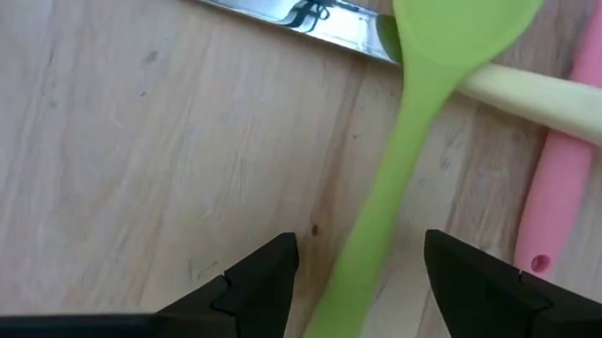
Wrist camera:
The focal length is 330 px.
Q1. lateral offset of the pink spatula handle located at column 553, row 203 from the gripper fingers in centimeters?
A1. right: 5.7 centimeters

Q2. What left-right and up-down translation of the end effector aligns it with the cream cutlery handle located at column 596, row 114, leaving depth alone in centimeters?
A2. right: 5.9 centimeters; up: 4.4 centimeters

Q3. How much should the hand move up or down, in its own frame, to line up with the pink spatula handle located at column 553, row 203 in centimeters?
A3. up: 1.7 centimeters

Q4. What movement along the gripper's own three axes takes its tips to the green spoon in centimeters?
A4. right: 2.3 centimeters; up: 6.4 centimeters; back: 0.6 centimeters

